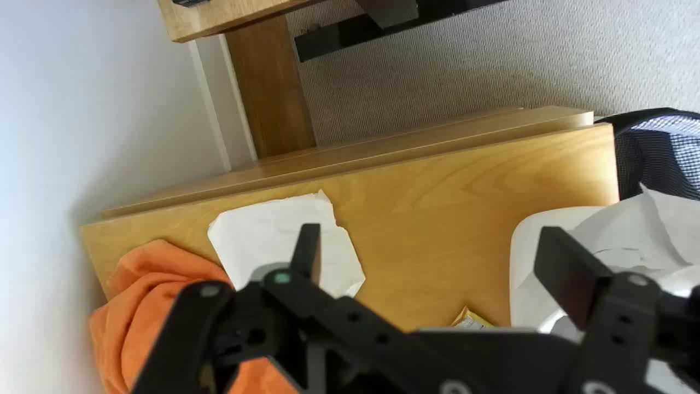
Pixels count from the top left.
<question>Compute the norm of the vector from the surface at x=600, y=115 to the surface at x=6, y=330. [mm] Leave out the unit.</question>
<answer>1407</answer>
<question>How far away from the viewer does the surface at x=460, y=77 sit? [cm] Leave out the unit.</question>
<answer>121.0</answer>
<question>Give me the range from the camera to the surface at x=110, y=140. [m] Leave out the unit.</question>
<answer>0.820</answer>
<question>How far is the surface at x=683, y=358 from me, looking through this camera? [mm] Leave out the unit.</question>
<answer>113</answer>
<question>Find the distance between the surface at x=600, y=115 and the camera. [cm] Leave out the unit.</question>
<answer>115.9</answer>
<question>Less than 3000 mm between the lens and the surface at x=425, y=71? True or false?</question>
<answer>True.</answer>
